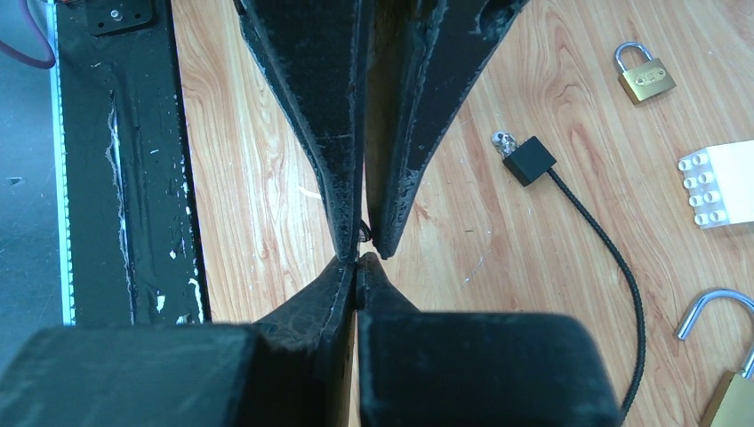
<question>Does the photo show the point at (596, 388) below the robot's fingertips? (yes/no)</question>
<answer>yes</answer>
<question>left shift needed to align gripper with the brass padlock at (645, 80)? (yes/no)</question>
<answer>no</answer>
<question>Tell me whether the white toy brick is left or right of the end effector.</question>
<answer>right</answer>
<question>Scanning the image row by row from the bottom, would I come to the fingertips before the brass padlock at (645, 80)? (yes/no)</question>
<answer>yes</answer>
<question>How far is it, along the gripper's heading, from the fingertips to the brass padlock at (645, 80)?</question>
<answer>0.23 metres</answer>
